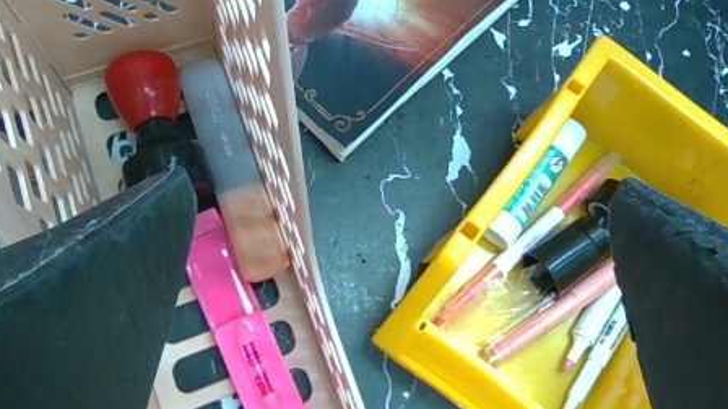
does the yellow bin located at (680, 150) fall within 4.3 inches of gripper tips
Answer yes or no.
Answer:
no
